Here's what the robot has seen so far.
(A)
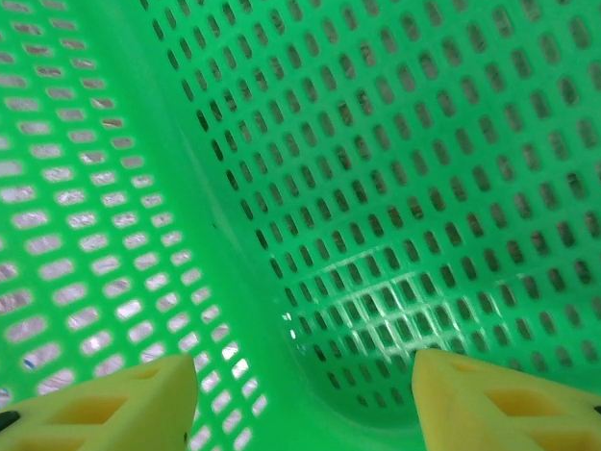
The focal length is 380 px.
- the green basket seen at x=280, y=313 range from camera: 14.5 centimeters
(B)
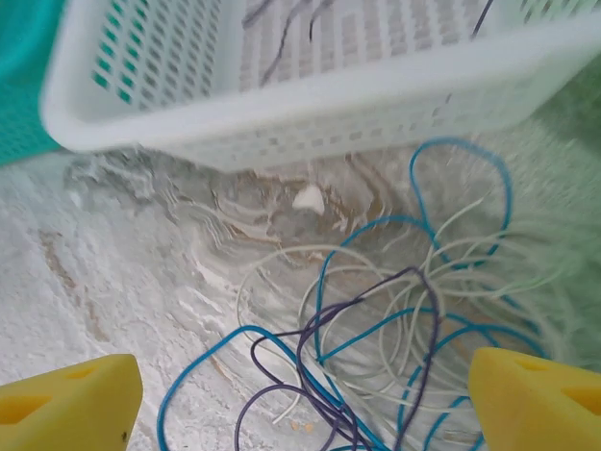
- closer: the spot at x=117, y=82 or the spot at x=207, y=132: The spot at x=207, y=132
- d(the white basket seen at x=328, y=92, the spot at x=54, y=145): 29.0 centimeters
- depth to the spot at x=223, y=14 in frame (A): 12.7 centimeters
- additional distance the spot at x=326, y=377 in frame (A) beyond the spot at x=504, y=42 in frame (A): 4.2 centimeters
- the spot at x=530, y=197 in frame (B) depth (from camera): 19.3 centimeters
